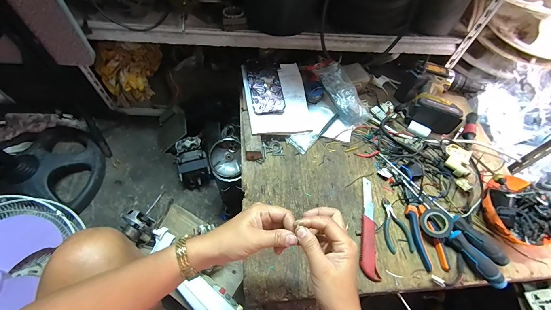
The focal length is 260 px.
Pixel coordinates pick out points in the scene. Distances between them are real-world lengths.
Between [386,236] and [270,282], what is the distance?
25.6 cm

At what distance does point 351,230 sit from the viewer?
1.798ft

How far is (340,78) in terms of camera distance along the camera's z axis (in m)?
0.701

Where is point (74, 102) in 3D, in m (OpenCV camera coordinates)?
(-0.706, -0.186, 0.917)

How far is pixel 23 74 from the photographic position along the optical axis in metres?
0.769

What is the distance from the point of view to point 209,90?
36.62 inches

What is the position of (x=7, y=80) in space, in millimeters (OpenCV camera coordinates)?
(-797, -220, 774)

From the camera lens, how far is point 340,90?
69.3 centimetres

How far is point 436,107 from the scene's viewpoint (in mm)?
650

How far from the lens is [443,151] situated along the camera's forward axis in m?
0.622

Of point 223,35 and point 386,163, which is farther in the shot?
point 223,35

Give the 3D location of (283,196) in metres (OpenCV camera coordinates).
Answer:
(0.019, 0.092, 0.584)

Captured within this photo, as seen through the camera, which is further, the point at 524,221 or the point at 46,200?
the point at 46,200

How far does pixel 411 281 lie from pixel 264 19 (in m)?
0.712

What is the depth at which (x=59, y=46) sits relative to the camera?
26.69 inches

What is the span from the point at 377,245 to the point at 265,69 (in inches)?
19.58

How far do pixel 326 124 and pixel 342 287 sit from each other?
44.3 centimetres

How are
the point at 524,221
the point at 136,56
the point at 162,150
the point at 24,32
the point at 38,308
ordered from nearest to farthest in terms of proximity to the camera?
1. the point at 38,308
2. the point at 524,221
3. the point at 24,32
4. the point at 136,56
5. the point at 162,150

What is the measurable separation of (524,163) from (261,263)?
676mm

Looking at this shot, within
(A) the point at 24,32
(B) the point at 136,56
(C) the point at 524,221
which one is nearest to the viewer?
(C) the point at 524,221

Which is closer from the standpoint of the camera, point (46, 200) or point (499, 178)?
point (499, 178)

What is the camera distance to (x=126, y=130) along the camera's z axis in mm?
1040

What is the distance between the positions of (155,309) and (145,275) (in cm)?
28.1
